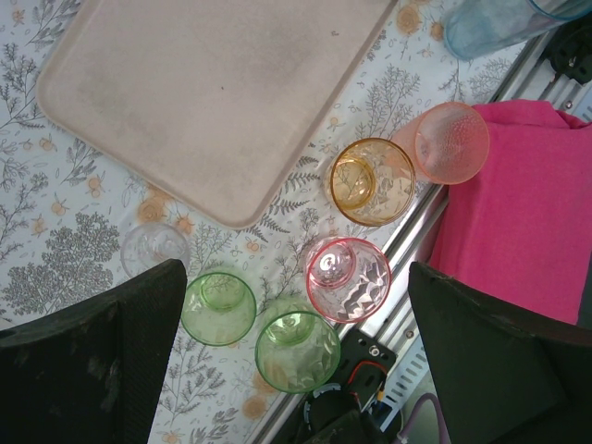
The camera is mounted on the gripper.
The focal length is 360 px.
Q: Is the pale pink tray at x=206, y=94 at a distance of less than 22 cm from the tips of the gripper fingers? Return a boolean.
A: false
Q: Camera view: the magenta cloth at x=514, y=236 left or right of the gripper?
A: right
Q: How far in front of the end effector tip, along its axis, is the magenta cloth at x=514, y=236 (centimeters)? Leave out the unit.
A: 17.3
